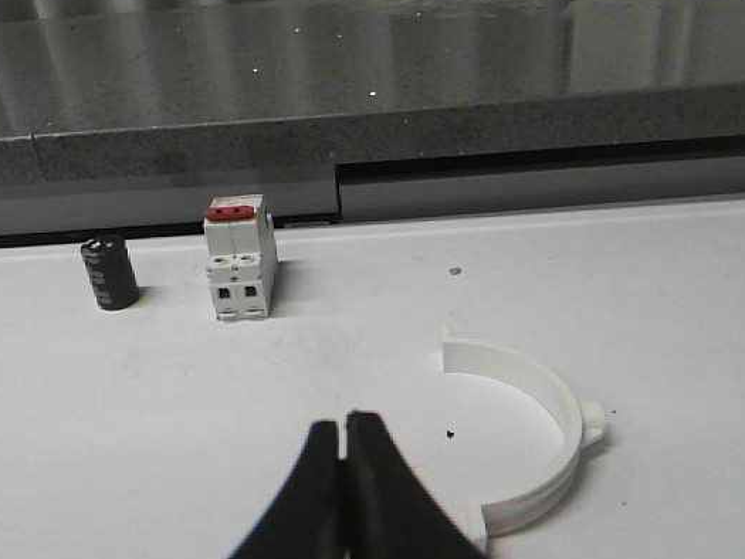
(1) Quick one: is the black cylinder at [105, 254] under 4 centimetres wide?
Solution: yes
